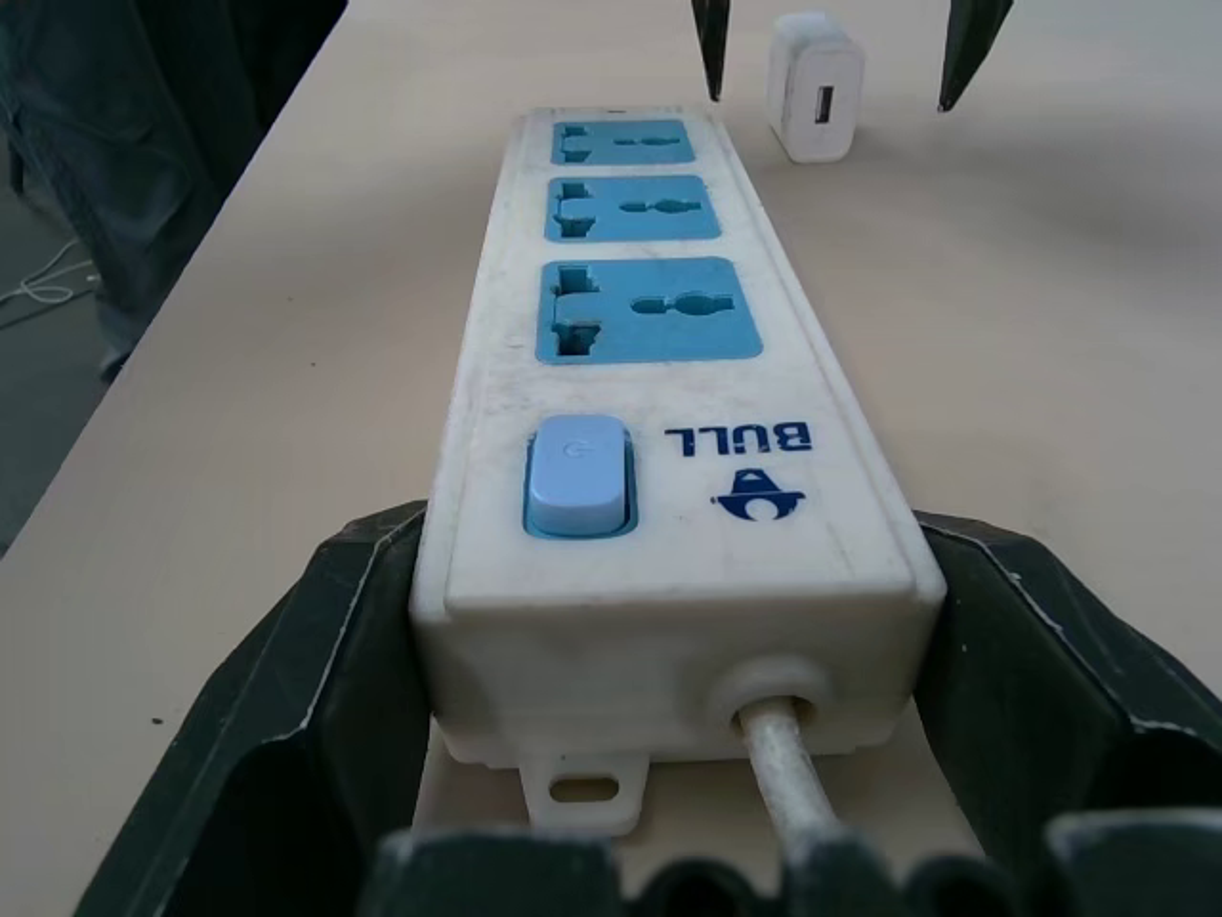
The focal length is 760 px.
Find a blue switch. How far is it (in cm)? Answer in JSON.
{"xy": [577, 476], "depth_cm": 7.9}
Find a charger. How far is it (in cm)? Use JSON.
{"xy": [810, 94], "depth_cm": 22.2}
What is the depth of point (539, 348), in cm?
10.6
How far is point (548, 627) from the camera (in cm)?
7.3
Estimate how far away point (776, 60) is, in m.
0.23
